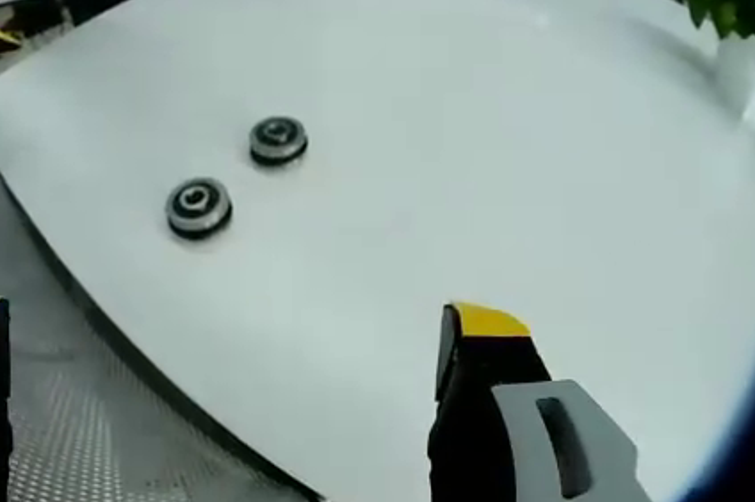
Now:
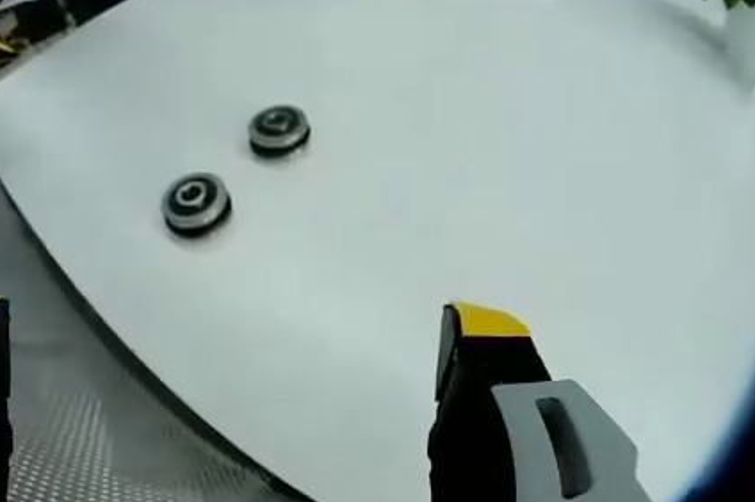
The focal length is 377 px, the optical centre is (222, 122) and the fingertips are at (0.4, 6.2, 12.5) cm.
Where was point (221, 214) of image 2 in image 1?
[223, 218]
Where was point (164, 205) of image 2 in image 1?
[168, 208]
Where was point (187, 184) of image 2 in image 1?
[191, 188]
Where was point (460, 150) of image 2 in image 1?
[451, 165]
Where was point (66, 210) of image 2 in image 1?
[69, 208]
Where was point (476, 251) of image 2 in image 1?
[467, 263]
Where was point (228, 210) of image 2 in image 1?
[229, 216]
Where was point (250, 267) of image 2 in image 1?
[249, 271]
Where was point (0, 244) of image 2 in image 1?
[0, 239]
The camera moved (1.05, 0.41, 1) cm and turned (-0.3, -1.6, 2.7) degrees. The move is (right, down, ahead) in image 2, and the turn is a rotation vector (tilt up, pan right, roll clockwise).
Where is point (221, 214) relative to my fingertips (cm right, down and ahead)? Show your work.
Same point in image 1: (223, 218)
Lens distortion: small
Without the rotation = (223, 218) rotated by (0.3, 1.6, -2.7) degrees = (238, 216)
Disparity in x = 238 - 221 = 17 px
Pixels from centre = 238 - 222 = 16 px
Depth = (focal length * move right - pixels from centre * move ahead) / disparity = (377 * 1.05 - 16 * 1) / 17 = (395.85 - 16) / 17 = 379.85 / 17 = 22.3 cm
Right of the camera = (x - centre x) * depth / focal length = (221 - 222) * 22.3 / 377 = -0.1 cm
Down from the camera = (y - centre y) * depth / focal length = (214 - 122) * 22.3 / 377 = 5.4 cm
From the fingertips = (right, down, depth) - fingertips = (-0.1, 5.4, 22.3) - (0.4, 6.2, 12.5) = (-0.5, -0.8, 9.8) cm
Between the fingers? no
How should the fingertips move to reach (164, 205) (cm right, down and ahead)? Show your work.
Same point in image 1: (168, 208)
Lens distortion: small
Without the rotation = (168, 208) rotated by (0.3, 1.6, -2.7) degrees = (183, 208)
Disparity in x = 183 - 164 = 19 px
Pixels from centre = 183 - 222 = -39 px
Depth = (focal length * move right - pixels from centre * move ahead) / disparity = (377 * 1.05 - (-39) * 1) / 19 = (395.85 - (-39)) / 19 = 434.85 / 19 = 22.9 cm
Right of the camera ≈ -3.6 cm
Down from the camera ≈ 5.2 cm
From the fingertips = (right, down, depth) - fingertips = (-3.6, 5.2, 22.9) - (0.4, 6.2, 12.5) = (-4.0, -1.0, 10.4) cm
Between the fingers? no
